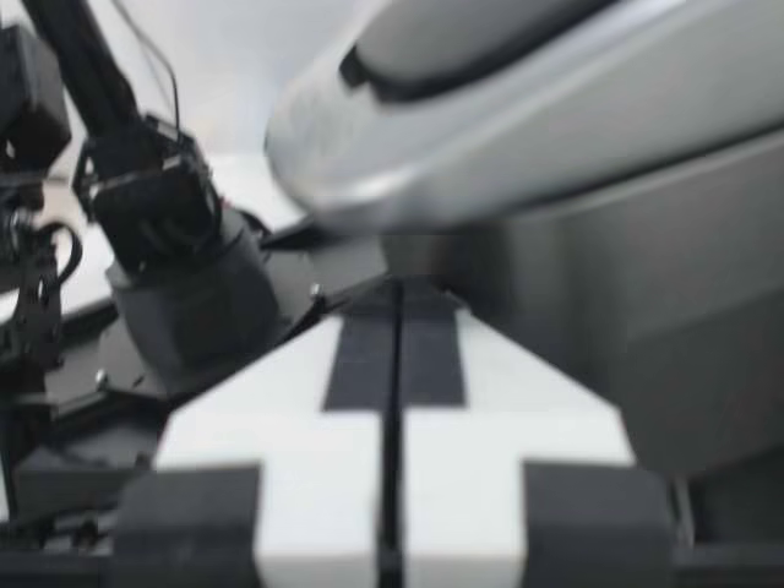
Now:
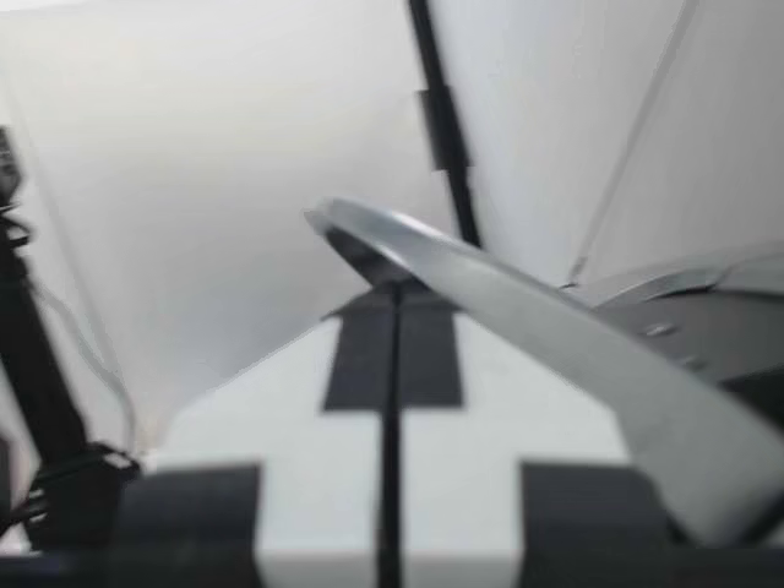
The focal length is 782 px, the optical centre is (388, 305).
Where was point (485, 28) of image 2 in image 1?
out of view
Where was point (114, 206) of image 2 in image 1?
out of view
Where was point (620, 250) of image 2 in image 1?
out of view
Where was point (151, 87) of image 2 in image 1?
out of view
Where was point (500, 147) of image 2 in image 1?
out of view
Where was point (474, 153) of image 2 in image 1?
out of view
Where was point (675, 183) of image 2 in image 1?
out of view
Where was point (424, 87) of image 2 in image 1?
out of view
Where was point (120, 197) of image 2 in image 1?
out of view
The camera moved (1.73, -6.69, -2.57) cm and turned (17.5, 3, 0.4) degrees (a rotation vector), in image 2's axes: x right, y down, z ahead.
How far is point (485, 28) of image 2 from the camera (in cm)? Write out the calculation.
Same point in image 1: out of view, so can't triangulate
Depth ~ 61.0 cm
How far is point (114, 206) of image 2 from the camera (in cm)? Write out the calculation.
Same point in image 1: out of view, so can't triangulate
Depth ~ 81.8 cm
